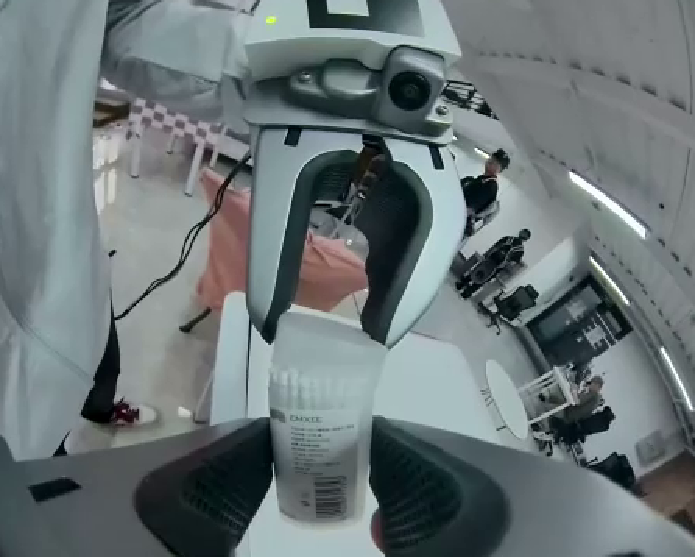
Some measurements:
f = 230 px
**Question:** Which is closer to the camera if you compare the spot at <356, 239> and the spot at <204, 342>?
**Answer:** The spot at <204, 342>.

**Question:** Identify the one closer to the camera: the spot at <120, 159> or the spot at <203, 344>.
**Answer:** The spot at <203, 344>.

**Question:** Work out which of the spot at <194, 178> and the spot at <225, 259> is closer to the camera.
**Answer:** The spot at <225, 259>.

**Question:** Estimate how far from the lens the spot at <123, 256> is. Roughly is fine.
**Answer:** 1.2 metres.

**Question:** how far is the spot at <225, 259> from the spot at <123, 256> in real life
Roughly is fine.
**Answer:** 1.2 metres.

